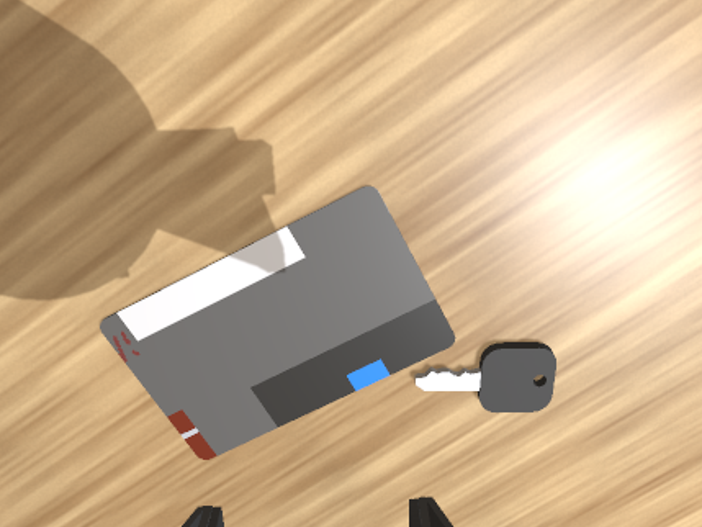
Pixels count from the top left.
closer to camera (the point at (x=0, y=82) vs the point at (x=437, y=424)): the point at (x=0, y=82)
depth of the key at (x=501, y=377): 22cm
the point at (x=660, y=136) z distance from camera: 19cm
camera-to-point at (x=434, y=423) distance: 23cm
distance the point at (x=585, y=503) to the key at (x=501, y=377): 6cm
